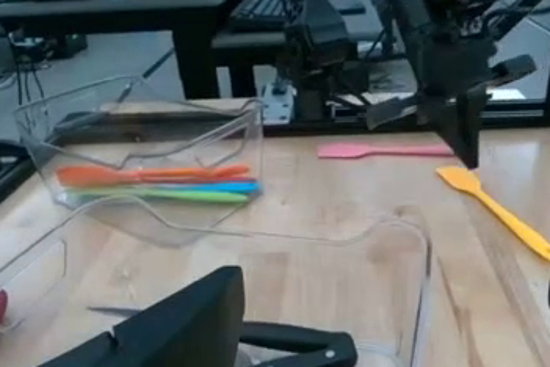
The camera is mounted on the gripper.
(1) Do we move right or left to line up with the handle located at [527, 234]?
Solution: right
(2) how far in front of the tool tip is the handle located at [527, 234], along the approach
Round it.
Solution: approx. 35 cm
